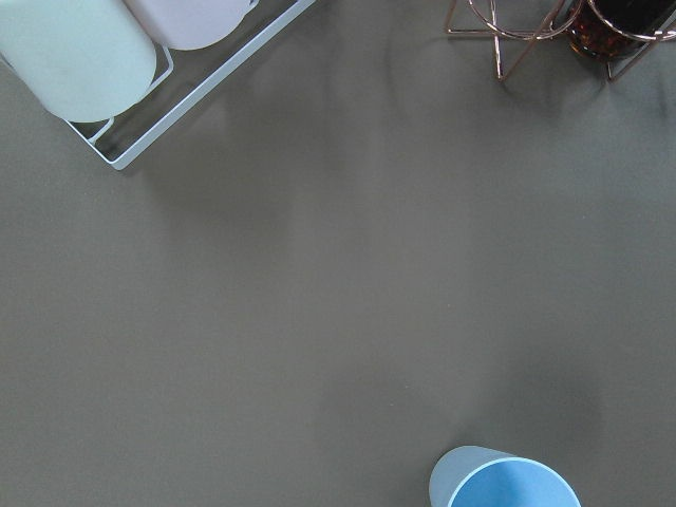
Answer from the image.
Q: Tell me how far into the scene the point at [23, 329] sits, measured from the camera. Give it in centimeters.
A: The point at [23, 329] sits 34.4 cm from the camera.
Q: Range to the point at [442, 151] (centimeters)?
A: The point at [442, 151] has a depth from the camera of 37.8 cm.
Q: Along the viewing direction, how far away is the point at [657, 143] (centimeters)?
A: The estimated depth of the point at [657, 143] from the camera is 38.5 cm.
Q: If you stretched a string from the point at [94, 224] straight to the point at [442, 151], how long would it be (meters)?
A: Measured in 3D, the distance from the point at [94, 224] to the point at [442, 151] is 0.264 m.
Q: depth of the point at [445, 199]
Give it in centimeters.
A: From the viewpoint of this photo, the point at [445, 199] is 37.1 cm away.
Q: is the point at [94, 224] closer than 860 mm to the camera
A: yes
